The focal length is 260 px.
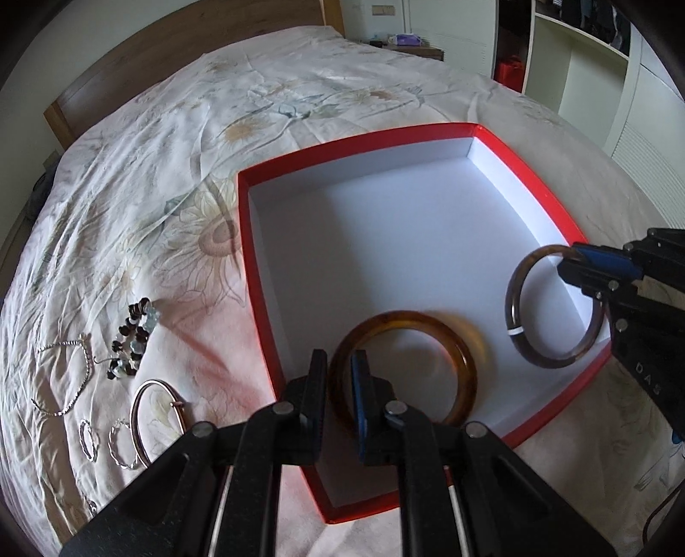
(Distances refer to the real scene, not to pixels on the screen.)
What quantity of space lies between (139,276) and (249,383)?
0.454ft

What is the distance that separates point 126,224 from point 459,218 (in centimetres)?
35.1

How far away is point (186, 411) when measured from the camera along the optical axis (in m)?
0.127

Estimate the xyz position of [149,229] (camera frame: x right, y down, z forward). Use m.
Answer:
(-0.191, -0.059, 0.210)

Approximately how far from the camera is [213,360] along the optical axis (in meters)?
0.146

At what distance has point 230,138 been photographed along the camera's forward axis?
0.938ft

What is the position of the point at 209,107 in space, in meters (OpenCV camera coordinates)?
(-0.266, -0.373, 0.399)

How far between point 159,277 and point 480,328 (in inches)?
8.96

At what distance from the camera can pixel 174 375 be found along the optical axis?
13.6cm

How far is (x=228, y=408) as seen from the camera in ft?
0.431

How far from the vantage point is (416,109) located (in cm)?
25.9

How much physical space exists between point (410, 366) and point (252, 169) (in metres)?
0.158

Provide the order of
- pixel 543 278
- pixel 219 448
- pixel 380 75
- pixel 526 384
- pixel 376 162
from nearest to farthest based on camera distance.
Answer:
pixel 219 448 < pixel 526 384 < pixel 543 278 < pixel 376 162 < pixel 380 75

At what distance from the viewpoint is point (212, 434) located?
6.1 cm

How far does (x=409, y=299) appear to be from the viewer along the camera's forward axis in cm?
14.8

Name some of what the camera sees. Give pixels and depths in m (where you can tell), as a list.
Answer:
- thin metal bangle (143, 419)
- grey-brown bangle (514, 308)
- dark beaded bracelet (132, 338)
- amber bangle (454, 355)
- red box (252, 274)
- bed (214, 129): 0.318 m

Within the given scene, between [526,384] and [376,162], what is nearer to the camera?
[526,384]

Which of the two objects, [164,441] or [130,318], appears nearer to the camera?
[164,441]
